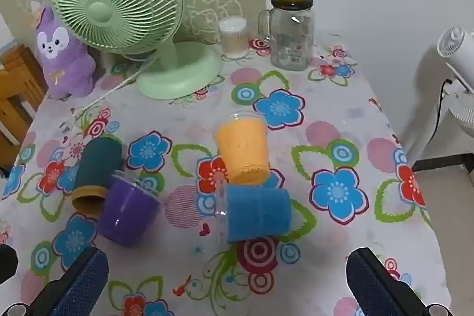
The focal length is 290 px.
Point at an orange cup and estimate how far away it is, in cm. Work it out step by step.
Pixel: (240, 138)
Edges: (218, 149), (267, 146)
Size in pixels = √((267 − 218)² + (149 − 146)²) = 49 px
True size ≈ 6.3 cm
Depth = focal length × true size / size in pixels = 290 × 6.3 / 49 = 37.3 cm
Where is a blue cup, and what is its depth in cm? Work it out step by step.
Pixel: (248, 212)
Edges: (253, 186), (253, 238)
Size in pixels = 238 − 186 = 52 px
True size ≈ 5.8 cm
Depth = focal length × true size / size in pixels = 290 × 5.8 / 52 = 32.3 cm
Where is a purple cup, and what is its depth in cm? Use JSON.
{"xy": [131, 207], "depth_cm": 33.0}
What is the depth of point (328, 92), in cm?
47.5
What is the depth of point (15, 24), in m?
0.491
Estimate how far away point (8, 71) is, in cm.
53.8
